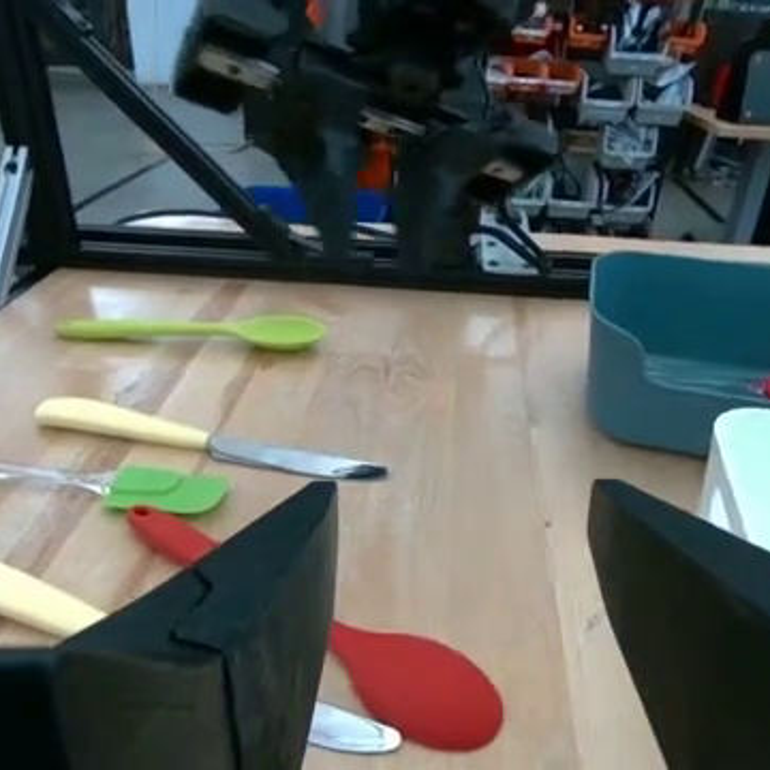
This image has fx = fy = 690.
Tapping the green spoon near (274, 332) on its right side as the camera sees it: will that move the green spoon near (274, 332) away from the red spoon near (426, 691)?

yes

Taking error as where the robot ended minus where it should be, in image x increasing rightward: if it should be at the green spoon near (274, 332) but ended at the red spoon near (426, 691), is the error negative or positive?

positive

